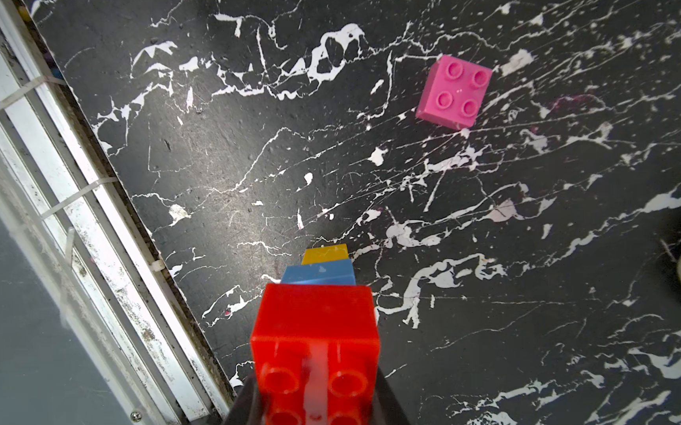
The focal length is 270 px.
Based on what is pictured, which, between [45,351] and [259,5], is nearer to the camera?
[259,5]

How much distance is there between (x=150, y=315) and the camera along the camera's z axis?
20.9cm

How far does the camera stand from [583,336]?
22.4 centimetres

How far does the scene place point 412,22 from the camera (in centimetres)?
18.2

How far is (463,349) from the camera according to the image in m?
0.223

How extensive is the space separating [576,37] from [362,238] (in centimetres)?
18.4

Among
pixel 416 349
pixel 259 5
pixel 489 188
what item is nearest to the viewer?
pixel 259 5

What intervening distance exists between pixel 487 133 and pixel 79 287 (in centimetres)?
33.8

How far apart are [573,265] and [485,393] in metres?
0.120

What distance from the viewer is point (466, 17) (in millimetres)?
183

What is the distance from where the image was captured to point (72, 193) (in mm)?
190

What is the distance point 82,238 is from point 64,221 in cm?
1.9

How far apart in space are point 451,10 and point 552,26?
0.066 metres

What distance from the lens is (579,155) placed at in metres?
0.200

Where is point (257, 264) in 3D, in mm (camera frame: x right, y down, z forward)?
(-67, 39, 205)

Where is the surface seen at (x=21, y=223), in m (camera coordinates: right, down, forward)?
(-0.251, 0.008, 0.187)

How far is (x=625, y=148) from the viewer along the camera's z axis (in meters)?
0.201

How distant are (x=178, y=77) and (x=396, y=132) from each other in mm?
157

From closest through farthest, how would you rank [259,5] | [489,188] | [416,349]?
[259,5] < [489,188] < [416,349]

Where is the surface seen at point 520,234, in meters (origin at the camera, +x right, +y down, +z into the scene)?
(0.133, 0.016, 0.208)

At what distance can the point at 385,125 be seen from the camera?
192 millimetres

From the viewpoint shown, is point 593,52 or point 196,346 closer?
point 593,52

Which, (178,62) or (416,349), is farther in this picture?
(416,349)
